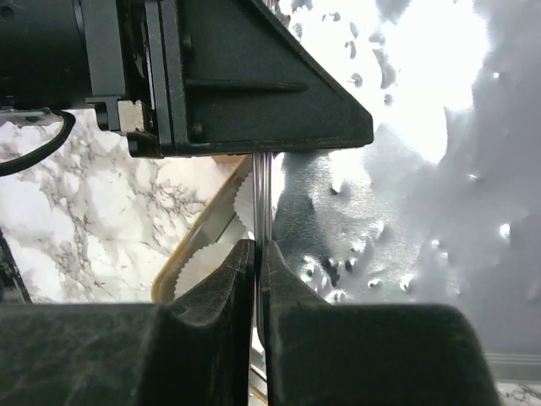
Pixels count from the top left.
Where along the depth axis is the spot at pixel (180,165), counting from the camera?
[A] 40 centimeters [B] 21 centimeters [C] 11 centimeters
A
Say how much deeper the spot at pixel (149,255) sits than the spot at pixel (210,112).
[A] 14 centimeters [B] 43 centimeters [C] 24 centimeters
C
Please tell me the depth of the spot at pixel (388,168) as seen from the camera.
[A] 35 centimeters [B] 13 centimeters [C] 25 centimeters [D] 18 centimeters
D
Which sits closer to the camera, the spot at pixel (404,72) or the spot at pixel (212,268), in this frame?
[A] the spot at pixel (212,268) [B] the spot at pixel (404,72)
B
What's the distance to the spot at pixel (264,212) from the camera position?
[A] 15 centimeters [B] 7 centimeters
A
